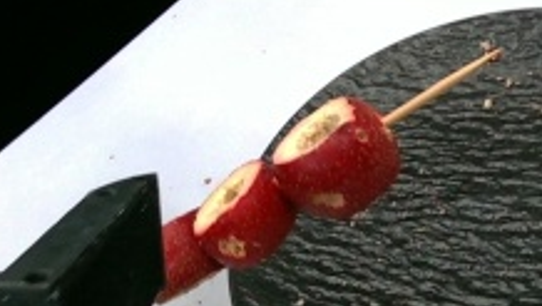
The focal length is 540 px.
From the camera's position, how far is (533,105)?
225 millimetres

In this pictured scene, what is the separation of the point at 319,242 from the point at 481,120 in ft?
0.296

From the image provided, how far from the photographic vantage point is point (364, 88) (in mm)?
279

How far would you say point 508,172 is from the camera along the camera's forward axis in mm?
211

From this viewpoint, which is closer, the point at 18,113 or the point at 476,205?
the point at 476,205

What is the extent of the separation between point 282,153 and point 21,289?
0.280 feet

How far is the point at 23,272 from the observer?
0.068 meters

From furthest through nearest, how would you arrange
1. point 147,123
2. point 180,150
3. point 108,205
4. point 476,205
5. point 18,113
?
1. point 18,113
2. point 147,123
3. point 180,150
4. point 476,205
5. point 108,205

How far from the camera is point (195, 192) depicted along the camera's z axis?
326mm

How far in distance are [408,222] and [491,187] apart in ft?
0.118

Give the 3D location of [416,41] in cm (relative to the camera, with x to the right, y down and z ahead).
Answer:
(7.6, -5.8, 27.9)

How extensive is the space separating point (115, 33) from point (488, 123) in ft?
2.965

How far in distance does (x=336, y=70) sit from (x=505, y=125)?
0.435ft

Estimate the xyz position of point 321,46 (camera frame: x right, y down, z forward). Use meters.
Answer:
(0.035, -0.072, 0.367)

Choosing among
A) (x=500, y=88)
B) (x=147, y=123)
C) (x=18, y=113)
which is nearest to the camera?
(x=500, y=88)

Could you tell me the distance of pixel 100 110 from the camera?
475 mm

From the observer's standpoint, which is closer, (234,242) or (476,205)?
(234,242)

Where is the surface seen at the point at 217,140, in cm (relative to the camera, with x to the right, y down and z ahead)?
(-3.4, -0.8, 35.3)

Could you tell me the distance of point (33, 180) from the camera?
1.466 ft

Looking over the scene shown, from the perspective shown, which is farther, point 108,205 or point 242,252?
point 242,252

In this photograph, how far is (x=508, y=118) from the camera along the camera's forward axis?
0.228 m

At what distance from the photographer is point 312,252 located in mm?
231

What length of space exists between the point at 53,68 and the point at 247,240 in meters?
0.952
